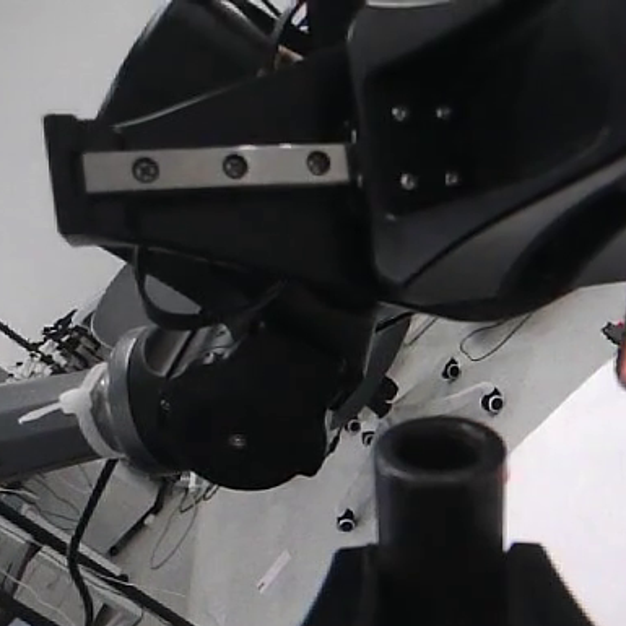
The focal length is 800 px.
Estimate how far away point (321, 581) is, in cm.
235.5
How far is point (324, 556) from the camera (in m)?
2.43
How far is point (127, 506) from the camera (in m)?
3.78
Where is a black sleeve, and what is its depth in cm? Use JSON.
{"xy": [439, 539], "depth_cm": 10.0}
